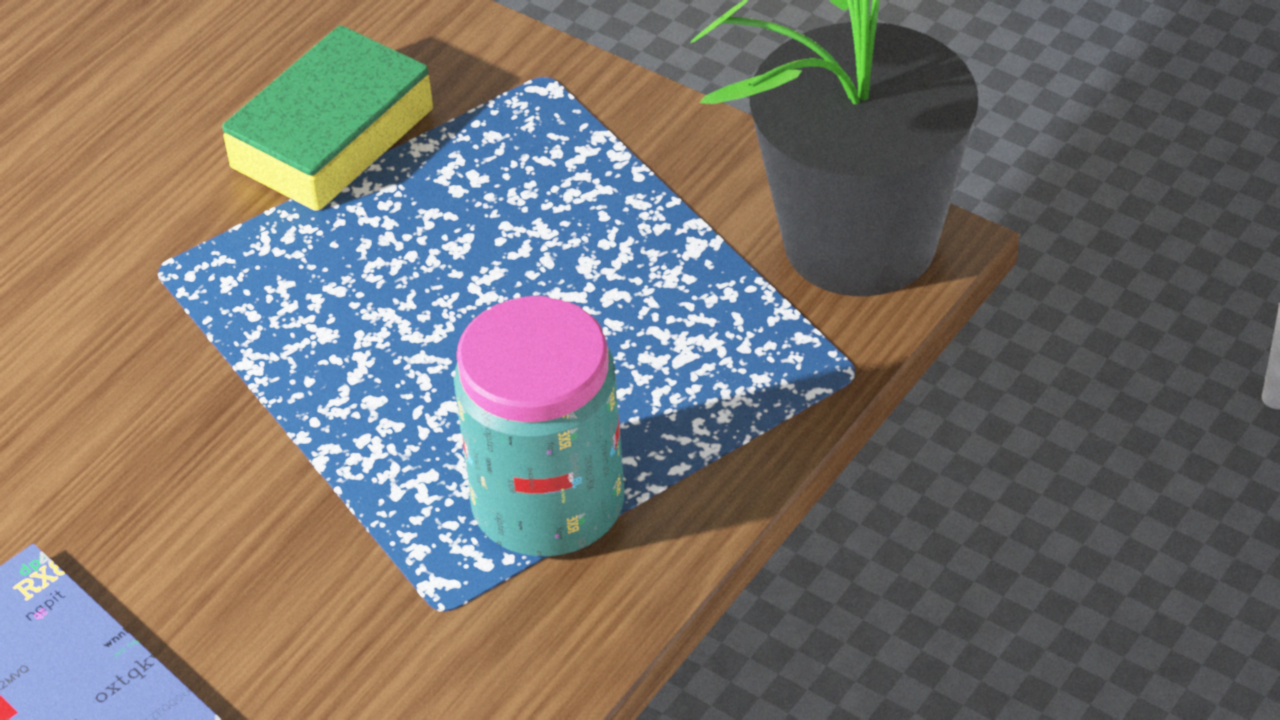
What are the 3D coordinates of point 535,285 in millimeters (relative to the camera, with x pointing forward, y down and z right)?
(1575, -43, -60)

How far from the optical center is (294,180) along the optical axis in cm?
161.4

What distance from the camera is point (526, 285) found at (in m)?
1.575

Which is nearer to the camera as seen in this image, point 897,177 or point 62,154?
point 897,177

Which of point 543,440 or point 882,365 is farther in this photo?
point 882,365

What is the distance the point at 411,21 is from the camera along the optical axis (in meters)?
1.738

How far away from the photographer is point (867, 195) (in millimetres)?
1478

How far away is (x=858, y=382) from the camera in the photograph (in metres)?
1.516

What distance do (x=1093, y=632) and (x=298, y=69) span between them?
3.731ft

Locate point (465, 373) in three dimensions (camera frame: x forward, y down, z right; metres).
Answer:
(1.366, 0.007, -0.087)

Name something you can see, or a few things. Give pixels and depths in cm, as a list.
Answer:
- sponge (328, 117): 162.7 cm

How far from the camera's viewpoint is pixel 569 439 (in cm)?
137.1

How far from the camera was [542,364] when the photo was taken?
136.7cm

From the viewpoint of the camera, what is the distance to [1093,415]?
2683 mm

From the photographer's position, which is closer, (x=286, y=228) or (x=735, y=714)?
(x=286, y=228)

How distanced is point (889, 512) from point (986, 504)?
0.306ft

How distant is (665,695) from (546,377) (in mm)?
1160

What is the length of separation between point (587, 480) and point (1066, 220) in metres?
1.552
